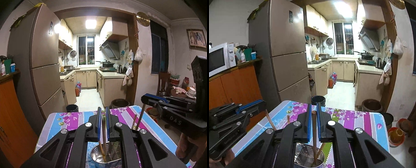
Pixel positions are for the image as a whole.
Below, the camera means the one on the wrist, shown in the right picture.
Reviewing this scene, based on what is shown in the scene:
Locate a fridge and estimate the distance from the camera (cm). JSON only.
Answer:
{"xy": [285, 47], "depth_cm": 82.6}

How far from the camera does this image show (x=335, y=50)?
3149mm

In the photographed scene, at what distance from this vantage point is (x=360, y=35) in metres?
2.10

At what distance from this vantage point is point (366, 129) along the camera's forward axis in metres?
0.36

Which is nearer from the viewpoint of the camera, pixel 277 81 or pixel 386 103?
pixel 277 81

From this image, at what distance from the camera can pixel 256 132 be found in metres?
0.39

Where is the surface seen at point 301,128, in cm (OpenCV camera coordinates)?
(-1.0, 4.2, 7.4)

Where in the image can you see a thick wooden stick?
[314,134]

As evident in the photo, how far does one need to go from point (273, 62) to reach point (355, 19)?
10.731 ft

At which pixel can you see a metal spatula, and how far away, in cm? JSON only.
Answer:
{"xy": [305, 152], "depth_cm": 23.9}

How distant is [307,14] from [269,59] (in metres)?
1.47

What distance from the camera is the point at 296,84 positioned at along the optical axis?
1.06 metres

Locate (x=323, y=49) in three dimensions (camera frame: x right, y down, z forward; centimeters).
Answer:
(42.5, -131.0, 321.6)

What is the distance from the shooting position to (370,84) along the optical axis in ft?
4.18

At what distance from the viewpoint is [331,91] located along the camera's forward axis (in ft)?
7.84

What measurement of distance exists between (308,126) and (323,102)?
150.4 cm

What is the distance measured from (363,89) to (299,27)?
1.41 m

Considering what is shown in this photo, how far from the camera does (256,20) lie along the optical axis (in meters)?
0.70

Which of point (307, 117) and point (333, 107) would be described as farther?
point (333, 107)
